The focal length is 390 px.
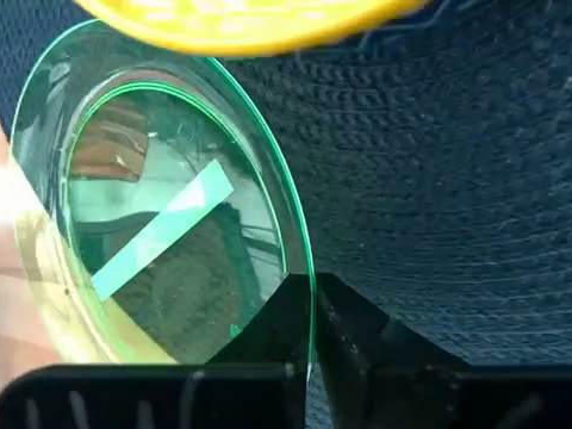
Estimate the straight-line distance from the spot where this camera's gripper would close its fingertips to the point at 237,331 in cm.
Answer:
4.6

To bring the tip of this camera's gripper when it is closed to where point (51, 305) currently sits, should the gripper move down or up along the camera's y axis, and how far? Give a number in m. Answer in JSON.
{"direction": "down", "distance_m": 0.028}

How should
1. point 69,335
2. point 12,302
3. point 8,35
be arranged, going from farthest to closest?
point 12,302, point 69,335, point 8,35

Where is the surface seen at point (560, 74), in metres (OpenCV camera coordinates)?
(0.056, -0.028, 0.079)

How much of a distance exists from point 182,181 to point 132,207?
29mm

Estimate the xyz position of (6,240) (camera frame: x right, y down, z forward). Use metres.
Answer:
(-0.159, 0.014, 0.215)

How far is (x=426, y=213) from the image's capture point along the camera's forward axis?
99 mm

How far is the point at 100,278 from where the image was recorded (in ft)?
0.554

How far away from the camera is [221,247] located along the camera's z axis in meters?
0.132

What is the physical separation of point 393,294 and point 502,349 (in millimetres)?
30

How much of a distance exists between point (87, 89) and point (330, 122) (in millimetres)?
97

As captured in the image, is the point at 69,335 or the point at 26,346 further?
the point at 26,346

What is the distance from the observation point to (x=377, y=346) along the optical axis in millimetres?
64

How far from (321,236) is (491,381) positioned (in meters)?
0.081

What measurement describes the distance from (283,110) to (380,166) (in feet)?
0.103

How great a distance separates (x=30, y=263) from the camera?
0.656 ft

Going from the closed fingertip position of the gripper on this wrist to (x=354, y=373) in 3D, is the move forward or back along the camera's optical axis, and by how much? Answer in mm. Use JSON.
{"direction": "back", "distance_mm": 43}

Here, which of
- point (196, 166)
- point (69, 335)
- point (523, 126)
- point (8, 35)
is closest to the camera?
point (523, 126)

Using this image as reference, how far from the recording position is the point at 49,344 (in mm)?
223

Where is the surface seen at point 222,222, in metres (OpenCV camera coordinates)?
(-0.021, 0.003, 0.129)

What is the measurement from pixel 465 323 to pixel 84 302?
0.162 meters

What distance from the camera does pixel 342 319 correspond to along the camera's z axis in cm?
7.5

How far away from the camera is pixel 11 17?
15.7 cm

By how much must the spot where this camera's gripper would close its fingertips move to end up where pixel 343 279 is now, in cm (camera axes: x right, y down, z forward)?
(0.9, 0.0, 0.6)

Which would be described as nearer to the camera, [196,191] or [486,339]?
[486,339]

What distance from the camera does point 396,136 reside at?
97 mm

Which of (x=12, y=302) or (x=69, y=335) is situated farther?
(x=12, y=302)
